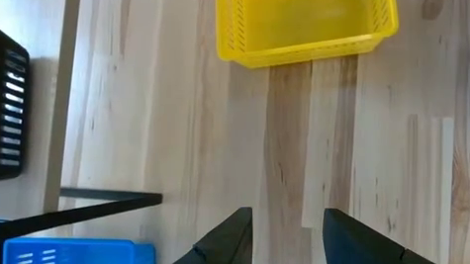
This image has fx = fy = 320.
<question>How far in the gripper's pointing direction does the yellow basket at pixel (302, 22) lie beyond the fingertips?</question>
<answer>27.3 centimetres</answer>
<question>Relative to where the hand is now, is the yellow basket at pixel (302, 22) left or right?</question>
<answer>right</answer>
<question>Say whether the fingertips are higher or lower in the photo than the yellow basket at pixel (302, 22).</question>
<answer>lower</answer>
